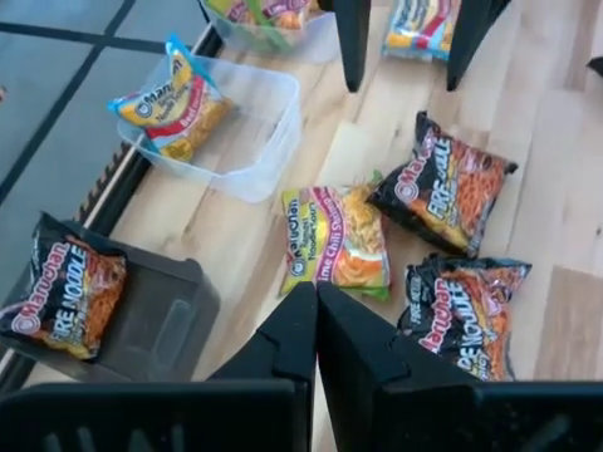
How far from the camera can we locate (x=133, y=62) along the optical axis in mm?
1805

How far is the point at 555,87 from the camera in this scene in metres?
0.501

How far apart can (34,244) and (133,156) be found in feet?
0.603

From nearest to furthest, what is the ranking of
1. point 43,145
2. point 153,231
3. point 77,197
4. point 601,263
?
point 601,263 < point 153,231 < point 77,197 < point 43,145

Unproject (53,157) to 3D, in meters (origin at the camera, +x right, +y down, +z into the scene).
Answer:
(-1.044, -0.289, 1.639)

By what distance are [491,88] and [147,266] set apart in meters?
0.467

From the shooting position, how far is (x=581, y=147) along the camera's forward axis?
1.516 feet

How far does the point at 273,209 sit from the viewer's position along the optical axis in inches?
19.26

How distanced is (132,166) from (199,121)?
111 millimetres

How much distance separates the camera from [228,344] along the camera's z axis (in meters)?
0.425

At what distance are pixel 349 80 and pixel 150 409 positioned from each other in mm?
185

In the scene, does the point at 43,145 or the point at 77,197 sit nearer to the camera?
the point at 77,197

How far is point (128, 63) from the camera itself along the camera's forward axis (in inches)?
71.11

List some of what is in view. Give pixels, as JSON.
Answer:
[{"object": "clear tub", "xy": [246, 132]}]

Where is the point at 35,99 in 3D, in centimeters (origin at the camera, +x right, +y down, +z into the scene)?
(-124.1, -59.1, 181.2)

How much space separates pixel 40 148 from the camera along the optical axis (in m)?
1.673

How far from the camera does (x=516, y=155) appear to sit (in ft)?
1.544

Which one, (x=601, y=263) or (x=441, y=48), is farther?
(x=441, y=48)
